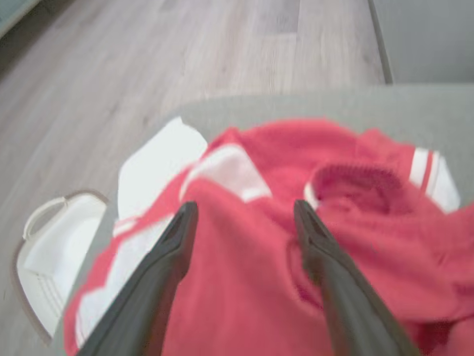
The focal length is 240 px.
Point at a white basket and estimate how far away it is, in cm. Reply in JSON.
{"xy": [52, 248], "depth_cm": 52.9}
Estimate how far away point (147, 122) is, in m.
0.843
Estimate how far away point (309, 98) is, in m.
0.271
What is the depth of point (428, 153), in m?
0.178
